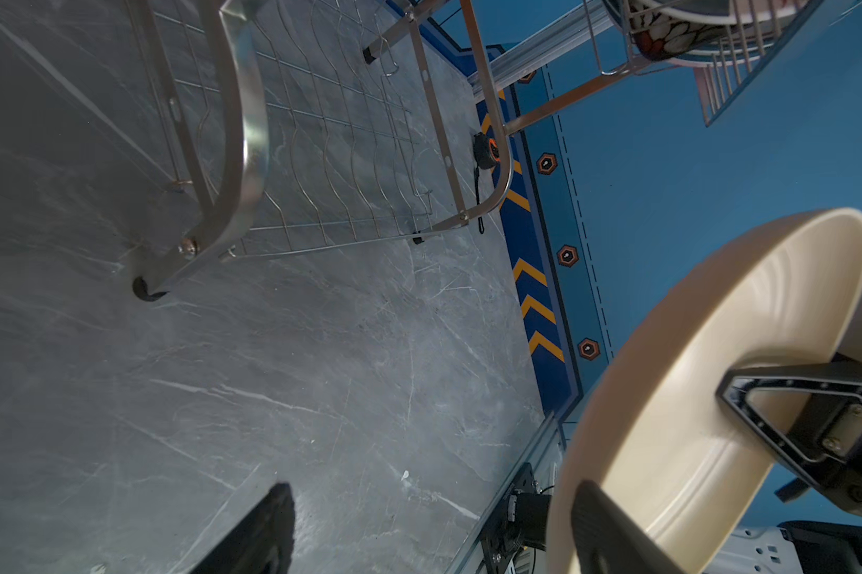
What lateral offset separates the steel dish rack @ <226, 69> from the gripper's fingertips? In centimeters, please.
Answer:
7.6 centimeters left
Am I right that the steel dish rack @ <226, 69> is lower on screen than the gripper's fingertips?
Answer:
no
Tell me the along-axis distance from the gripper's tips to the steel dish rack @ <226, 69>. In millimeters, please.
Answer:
93 millimeters
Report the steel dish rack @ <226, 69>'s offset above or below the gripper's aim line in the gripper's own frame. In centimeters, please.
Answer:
10.1 centimeters up
